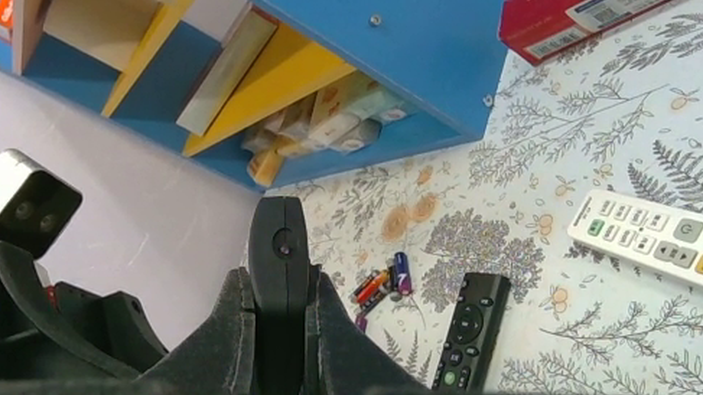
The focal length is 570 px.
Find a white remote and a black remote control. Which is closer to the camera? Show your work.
White remote: at (699, 250), depth ≈ 28.1 cm
Black remote control: at (474, 323), depth ≈ 39.7 cm
Comparison: 28.1 < 39.7
Answer: white remote
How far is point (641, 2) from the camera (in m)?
0.39
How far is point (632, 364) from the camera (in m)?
0.31
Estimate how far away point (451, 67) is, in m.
0.48
